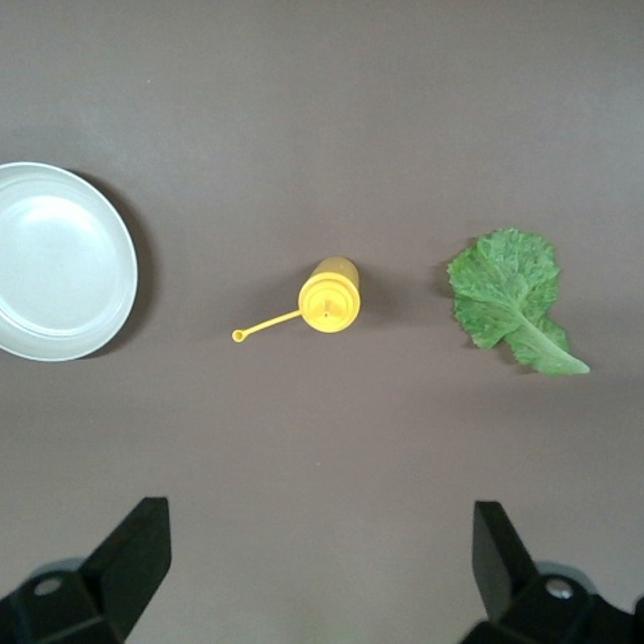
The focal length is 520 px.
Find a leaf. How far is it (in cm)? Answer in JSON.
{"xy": [505, 278], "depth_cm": 52.1}
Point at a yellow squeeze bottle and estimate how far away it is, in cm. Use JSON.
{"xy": [328, 301], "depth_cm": 39.1}
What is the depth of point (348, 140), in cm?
51.1
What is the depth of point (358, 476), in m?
0.589
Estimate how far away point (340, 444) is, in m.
0.581
